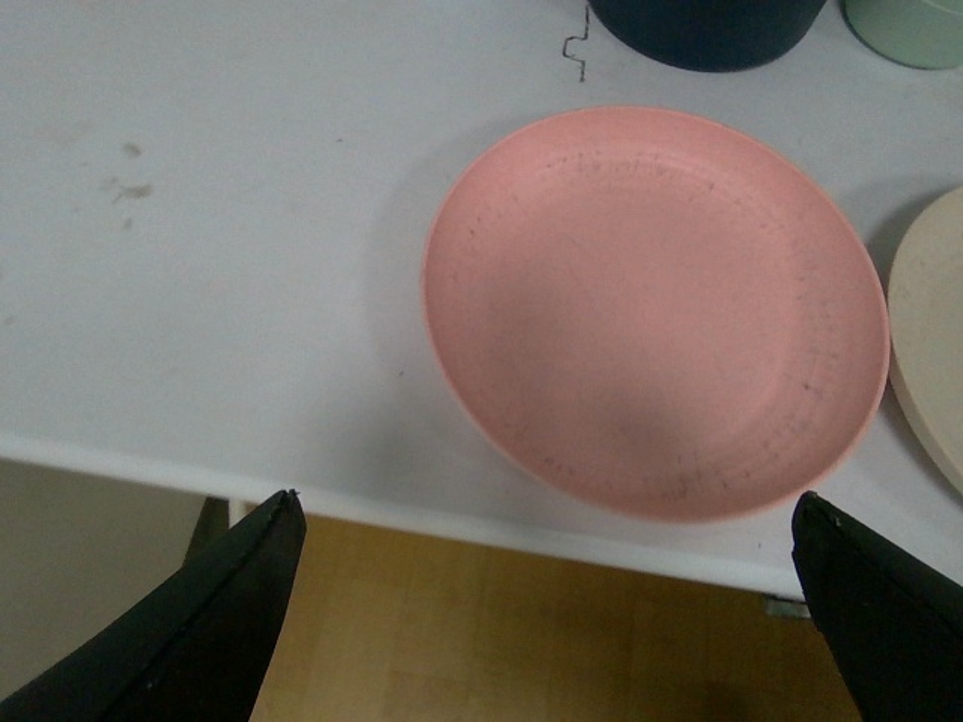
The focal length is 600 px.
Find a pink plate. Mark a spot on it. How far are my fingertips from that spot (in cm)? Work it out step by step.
Where the fingertips would meet: pixel (533, 496), depth ≈ 10.2 cm
Pink plate: pixel (656, 307), depth ≈ 31.0 cm
Forward = object depth - fingertip depth = 31.0 - 10.2 = 20.8 cm
Right of the fingertips ≈ 8.2 cm
Down from the fingertips ≈ -5.3 cm
Total distance = √(forward² + right² + down²) = √(20.8² + 8.2² + (-5.3)²) = 23.0 cm
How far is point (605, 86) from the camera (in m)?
0.375
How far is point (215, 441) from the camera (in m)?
0.273
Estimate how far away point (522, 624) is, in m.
0.919
